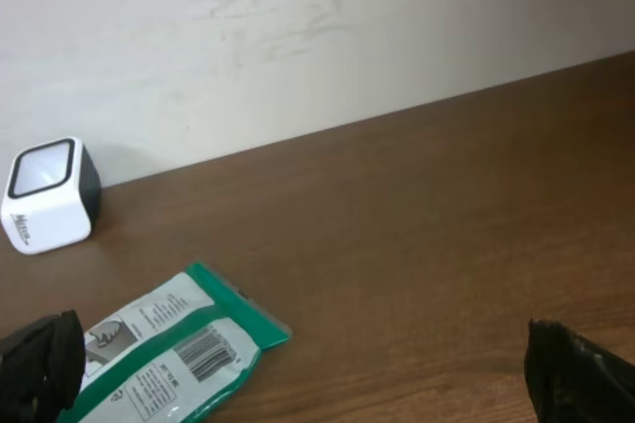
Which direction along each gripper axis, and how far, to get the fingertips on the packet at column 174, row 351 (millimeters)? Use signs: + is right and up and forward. -84, -167, 161
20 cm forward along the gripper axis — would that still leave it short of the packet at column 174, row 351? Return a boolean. False
